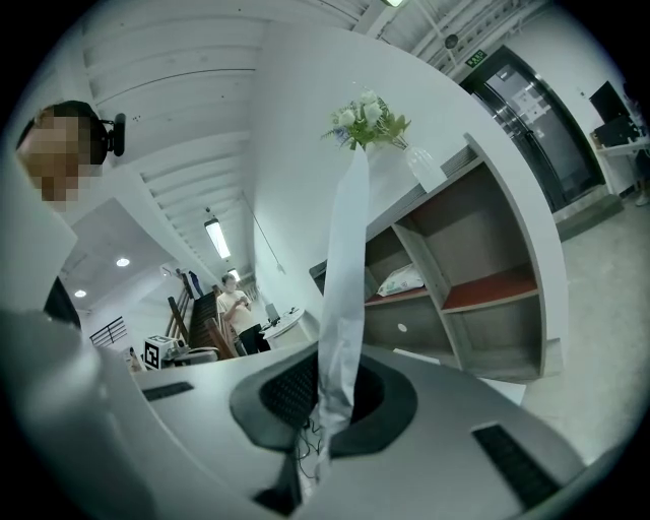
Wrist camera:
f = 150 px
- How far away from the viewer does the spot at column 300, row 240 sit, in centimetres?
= 112.3
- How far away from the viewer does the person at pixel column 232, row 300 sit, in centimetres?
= 186.2
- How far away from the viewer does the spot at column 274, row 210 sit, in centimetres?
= 126.7
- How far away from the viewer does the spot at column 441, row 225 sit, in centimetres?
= 38.2
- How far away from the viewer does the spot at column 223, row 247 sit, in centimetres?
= 217.2
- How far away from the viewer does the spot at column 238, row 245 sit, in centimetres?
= 298.1
